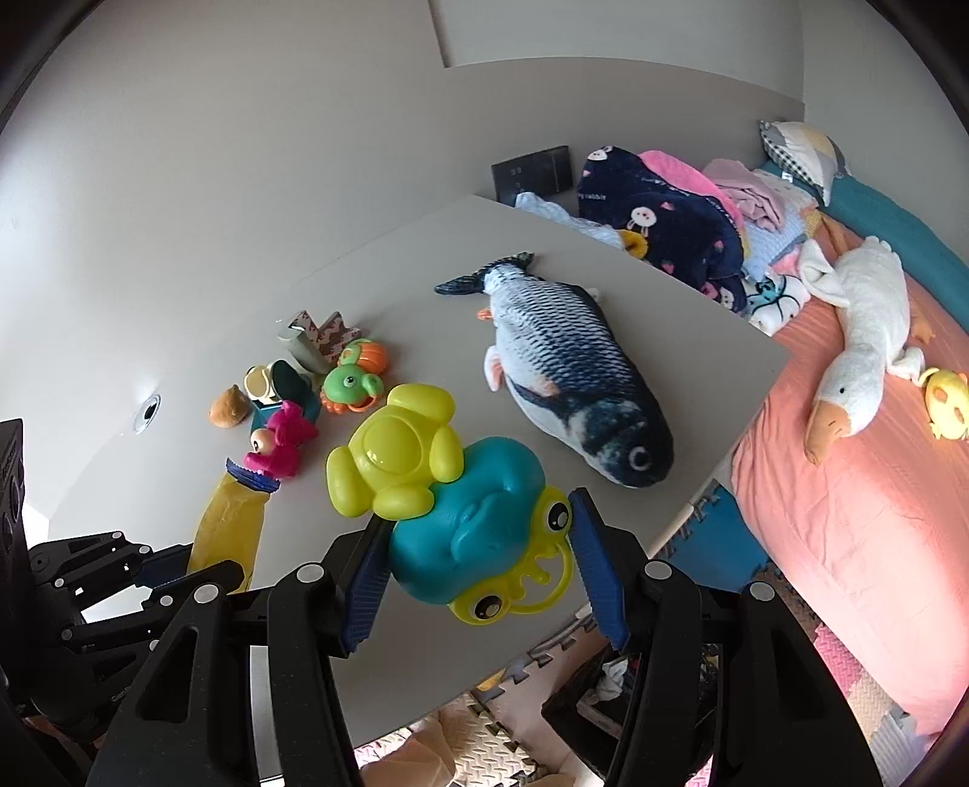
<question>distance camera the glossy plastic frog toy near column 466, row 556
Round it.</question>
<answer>9 centimetres</answer>
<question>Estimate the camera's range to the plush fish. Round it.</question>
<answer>21 centimetres</answer>
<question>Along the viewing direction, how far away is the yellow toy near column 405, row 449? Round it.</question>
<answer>9 centimetres</answer>
